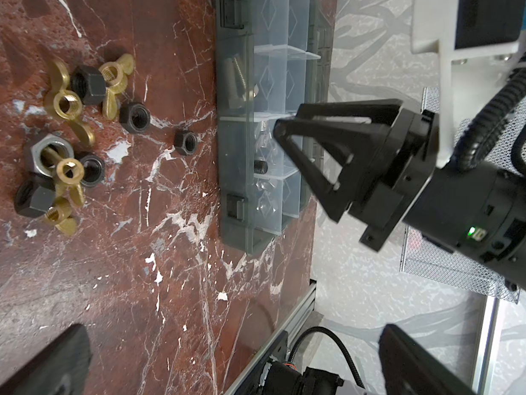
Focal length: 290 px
If I'm the end effector, what's the offset to the loose nuts @ 65,149 from my fingertips? [mm] Digits only. Positive means right and down and forward.
(-106, -22, 105)
Where do I need to move, side to side and up and down, to be pointing at the open box @ 230,69? [mm] Digits only. Count right and down as positive.
(-6, -48)
Would a 170mm advance of the TCP along its approach vector fall short of the open box @ 230,69? Answer yes or no.
Yes.
